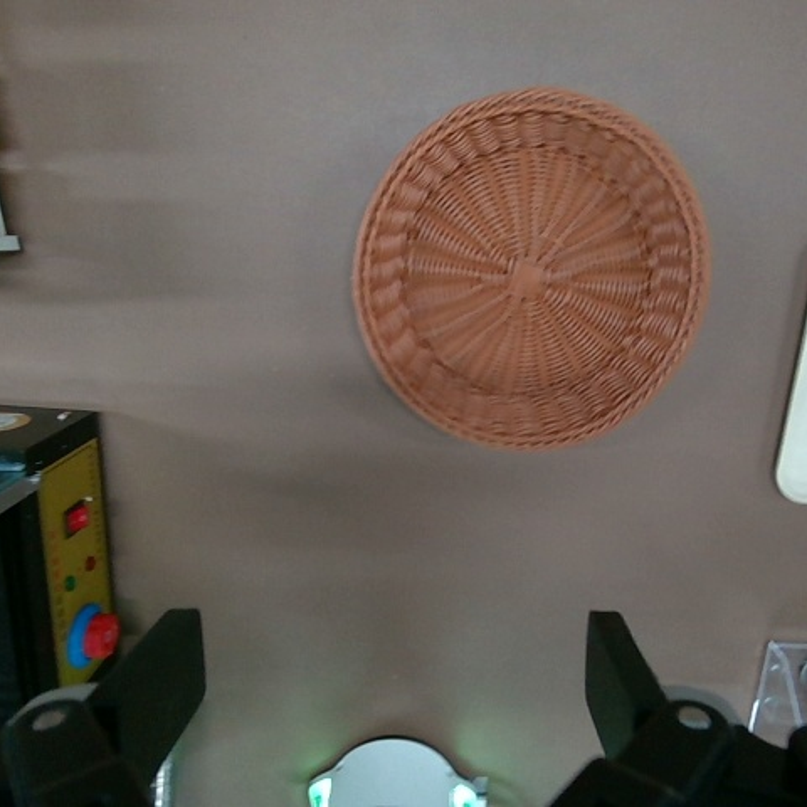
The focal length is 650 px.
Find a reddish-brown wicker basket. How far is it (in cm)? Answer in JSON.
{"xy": [532, 264], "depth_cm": 58.3}
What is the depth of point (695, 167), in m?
0.569
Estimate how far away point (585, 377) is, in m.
0.604
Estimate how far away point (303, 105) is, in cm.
55.3
